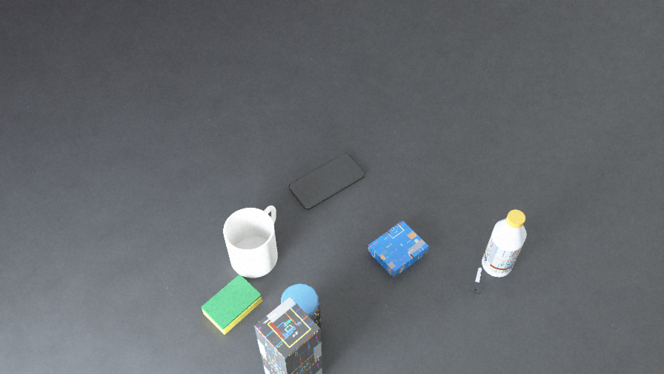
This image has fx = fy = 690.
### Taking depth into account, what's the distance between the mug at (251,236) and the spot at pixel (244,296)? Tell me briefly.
It's about 14 centimeters.

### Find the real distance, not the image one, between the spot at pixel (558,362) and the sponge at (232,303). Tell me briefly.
The distance is about 59 centimeters.

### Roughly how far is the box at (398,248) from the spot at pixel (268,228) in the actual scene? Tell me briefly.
About 25 centimeters apart.

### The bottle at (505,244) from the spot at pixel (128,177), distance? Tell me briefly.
Close to 78 centimeters.

